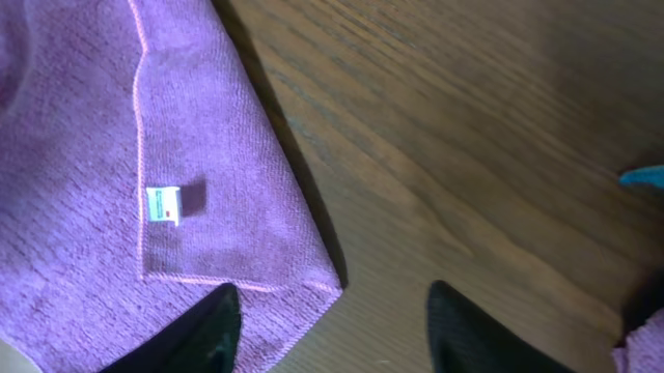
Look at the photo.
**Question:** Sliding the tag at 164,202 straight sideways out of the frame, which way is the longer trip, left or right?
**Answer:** right

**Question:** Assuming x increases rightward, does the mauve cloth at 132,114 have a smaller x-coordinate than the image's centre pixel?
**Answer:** yes

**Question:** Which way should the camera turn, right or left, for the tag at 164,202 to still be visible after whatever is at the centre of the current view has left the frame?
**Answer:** left

